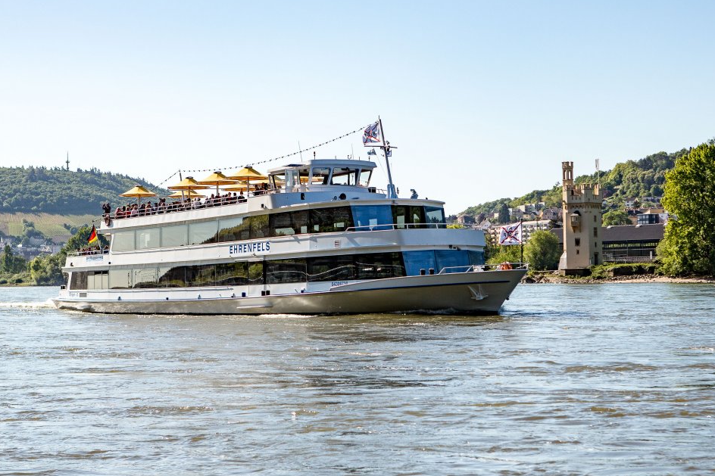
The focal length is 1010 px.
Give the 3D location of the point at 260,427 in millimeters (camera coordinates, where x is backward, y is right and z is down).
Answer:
(-14310, -1363, 2684)

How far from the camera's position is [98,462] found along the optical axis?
1233 centimetres

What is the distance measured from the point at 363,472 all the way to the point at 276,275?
1120 inches

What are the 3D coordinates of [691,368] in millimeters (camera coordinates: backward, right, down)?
(-20418, 6769, 2637)

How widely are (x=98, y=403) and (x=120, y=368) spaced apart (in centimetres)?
594

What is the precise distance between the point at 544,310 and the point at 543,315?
18.5 feet

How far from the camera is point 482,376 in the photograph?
19.5 m

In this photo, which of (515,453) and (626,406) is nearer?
(515,453)

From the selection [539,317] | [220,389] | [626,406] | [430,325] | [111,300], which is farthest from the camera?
[111,300]

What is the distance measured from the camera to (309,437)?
13.5 metres

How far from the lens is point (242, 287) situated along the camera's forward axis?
41134mm

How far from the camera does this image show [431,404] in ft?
52.6

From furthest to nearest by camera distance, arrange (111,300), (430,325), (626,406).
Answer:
(111,300), (430,325), (626,406)

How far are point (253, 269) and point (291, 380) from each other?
21.4 m

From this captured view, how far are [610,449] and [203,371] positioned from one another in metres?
11.3

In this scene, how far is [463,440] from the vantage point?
42.7 feet

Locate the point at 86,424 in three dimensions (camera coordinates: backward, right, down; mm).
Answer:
(-14992, -3998, 2763)

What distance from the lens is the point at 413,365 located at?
21520 millimetres

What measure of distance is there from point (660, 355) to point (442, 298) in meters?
13.7

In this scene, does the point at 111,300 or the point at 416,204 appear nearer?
the point at 416,204

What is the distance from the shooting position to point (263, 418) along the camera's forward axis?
15.1 m

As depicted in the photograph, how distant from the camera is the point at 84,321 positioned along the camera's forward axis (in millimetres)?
44975
